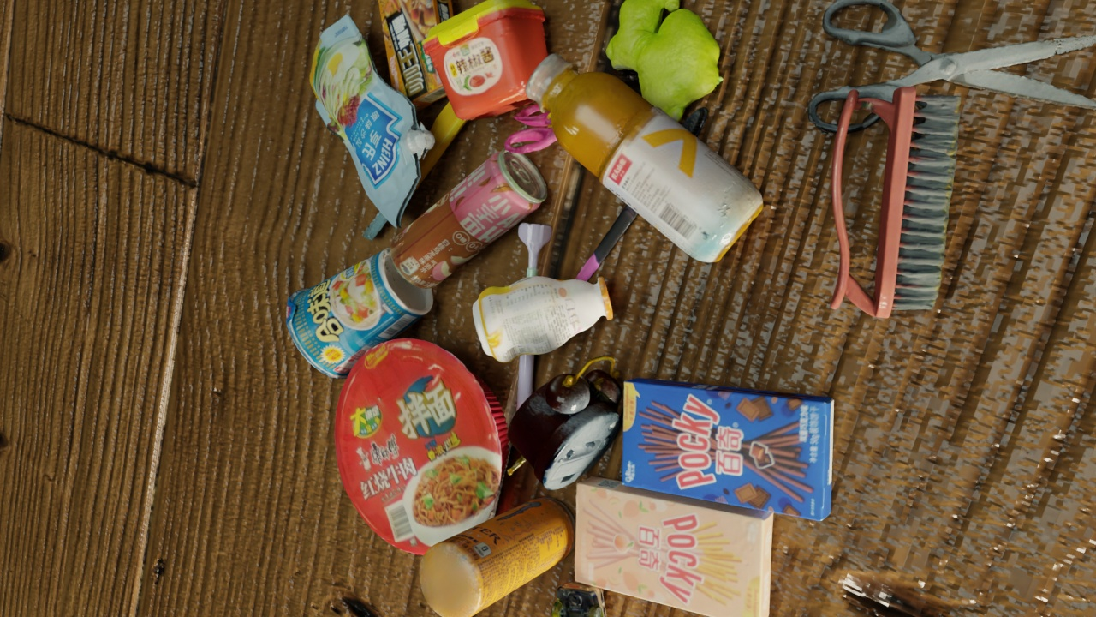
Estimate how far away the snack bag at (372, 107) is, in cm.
73.3
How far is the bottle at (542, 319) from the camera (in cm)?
63.5
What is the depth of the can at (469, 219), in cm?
68.6
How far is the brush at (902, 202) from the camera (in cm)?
50.1
